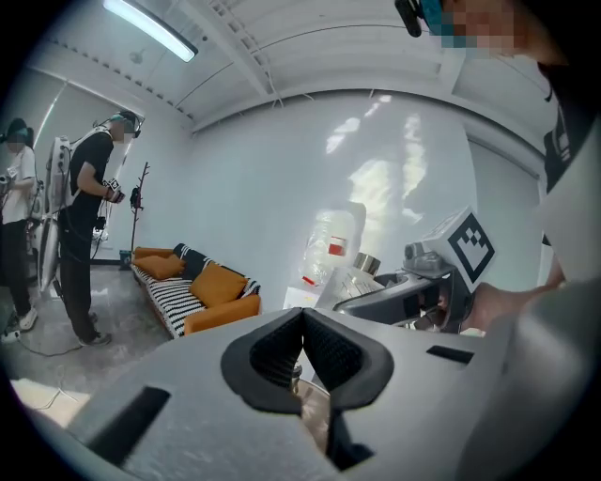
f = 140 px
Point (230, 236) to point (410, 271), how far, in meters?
Best guess: 1.578 m.

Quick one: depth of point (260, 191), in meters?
About 1.351 m from the camera.

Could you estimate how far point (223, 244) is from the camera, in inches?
Approximately 58.1 in.

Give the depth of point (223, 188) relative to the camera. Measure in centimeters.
About 157.7 cm from the camera.

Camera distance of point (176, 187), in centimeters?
The depth is 217.1 cm.

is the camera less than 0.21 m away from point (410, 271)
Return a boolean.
True

